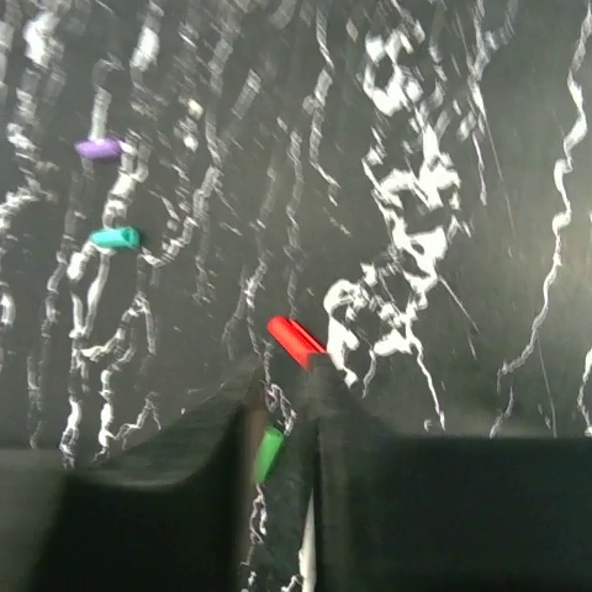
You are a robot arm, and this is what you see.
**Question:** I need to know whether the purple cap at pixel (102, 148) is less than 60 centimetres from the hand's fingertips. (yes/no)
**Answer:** yes

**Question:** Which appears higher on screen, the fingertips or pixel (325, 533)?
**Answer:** the fingertips

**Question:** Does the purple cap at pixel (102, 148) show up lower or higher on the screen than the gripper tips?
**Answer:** higher

